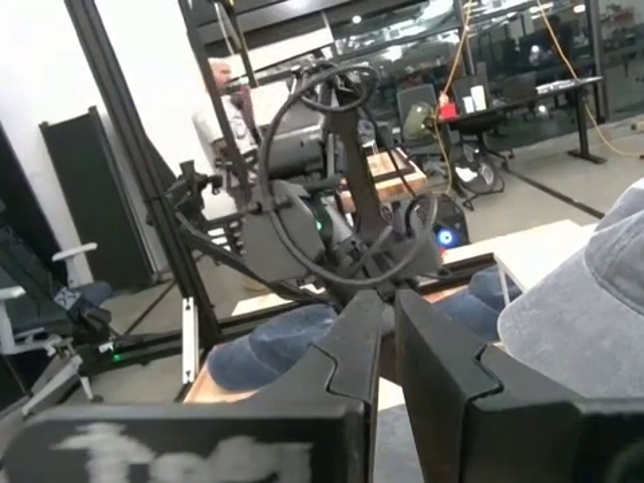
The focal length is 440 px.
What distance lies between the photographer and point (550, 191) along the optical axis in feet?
11.022

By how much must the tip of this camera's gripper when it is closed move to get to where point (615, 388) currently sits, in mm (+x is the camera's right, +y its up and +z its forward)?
(136, -59, 108)

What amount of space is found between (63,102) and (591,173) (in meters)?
4.510

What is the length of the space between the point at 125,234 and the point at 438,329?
13.614 feet

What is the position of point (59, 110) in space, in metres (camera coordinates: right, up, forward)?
(-2.236, 1.121, 3.861)

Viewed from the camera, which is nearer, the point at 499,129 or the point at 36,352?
the point at 36,352

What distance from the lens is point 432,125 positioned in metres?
3.749

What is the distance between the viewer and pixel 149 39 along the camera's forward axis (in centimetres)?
313.6

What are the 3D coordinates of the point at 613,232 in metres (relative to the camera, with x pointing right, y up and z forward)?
(0.181, 0.005, 0.255)

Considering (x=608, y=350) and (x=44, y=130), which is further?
(x=44, y=130)

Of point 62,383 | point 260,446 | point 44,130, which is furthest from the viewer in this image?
point 44,130

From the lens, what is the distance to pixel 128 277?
3951 mm

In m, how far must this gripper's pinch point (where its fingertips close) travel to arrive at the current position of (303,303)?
0.749

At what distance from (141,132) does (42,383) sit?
2.704 meters

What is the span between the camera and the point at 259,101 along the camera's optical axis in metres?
2.054

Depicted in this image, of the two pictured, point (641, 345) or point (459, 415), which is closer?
point (459, 415)

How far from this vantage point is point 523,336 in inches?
10.09

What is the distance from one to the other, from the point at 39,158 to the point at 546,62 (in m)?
4.659

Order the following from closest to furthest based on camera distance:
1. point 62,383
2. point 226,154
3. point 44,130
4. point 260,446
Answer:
point 260,446, point 226,154, point 62,383, point 44,130

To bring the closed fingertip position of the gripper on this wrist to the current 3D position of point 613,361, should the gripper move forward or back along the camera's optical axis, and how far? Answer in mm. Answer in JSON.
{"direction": "forward", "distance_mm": 111}

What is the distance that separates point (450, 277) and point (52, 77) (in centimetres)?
418.5

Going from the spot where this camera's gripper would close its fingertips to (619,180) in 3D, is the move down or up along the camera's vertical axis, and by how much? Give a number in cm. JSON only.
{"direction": "up", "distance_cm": 48.9}

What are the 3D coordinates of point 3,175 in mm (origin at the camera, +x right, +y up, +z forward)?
(-2047, 428, 2933)

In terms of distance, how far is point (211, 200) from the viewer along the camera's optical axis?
7.171 ft

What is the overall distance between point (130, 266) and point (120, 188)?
0.680 meters

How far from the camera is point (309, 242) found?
0.336 metres

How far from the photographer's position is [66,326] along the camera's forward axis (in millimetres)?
839
